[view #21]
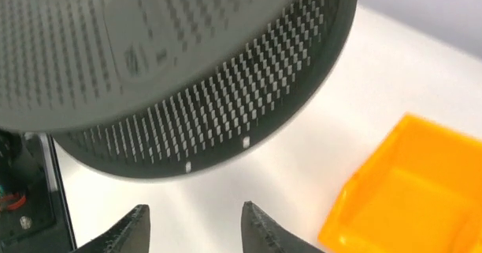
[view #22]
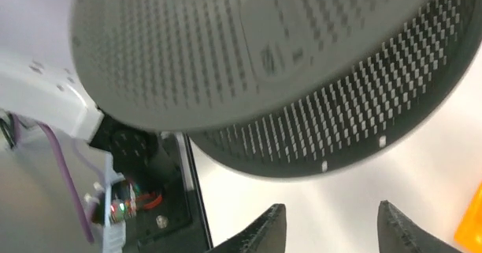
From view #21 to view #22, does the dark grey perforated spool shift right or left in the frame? right
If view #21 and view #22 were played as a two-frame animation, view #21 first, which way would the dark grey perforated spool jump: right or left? right
